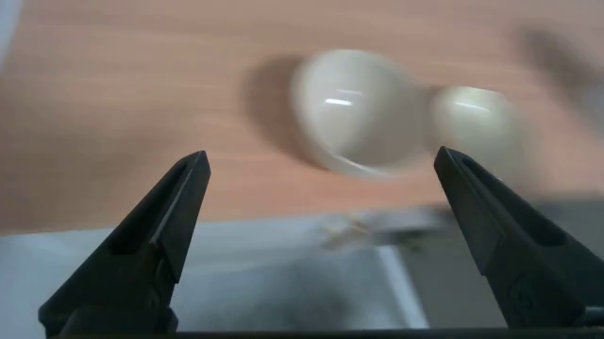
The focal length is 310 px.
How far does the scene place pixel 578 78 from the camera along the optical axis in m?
0.589

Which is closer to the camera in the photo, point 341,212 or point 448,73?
point 341,212

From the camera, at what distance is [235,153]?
30.1 cm

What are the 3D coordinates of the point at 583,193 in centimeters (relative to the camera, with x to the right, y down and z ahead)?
(39.5, 2.9, 42.9)

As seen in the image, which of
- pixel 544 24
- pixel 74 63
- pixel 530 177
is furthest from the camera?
pixel 544 24

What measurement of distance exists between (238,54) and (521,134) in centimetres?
41.4

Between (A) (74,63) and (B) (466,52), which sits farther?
(B) (466,52)

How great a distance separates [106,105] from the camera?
0.285 metres

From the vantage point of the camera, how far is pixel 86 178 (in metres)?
0.251

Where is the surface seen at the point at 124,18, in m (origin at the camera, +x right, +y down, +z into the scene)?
(-0.194, -0.170, 0.338)

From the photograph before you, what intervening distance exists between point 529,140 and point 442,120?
6.01 inches

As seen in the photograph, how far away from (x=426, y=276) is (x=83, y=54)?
3.110 ft

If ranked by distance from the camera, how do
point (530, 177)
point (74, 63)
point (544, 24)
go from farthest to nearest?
1. point (544, 24)
2. point (530, 177)
3. point (74, 63)

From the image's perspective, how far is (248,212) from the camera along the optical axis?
0.278 metres

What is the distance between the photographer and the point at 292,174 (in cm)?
30.8

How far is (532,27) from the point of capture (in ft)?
2.105

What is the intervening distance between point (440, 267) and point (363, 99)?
0.685 m

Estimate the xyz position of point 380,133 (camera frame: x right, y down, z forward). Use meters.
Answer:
(0.090, -0.045, 0.349)

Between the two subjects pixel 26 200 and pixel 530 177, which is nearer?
pixel 26 200

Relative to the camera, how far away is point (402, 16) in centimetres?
50.9

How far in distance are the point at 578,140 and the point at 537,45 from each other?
9.29 inches

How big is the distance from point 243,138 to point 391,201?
0.544 feet

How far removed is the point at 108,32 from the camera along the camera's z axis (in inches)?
12.73
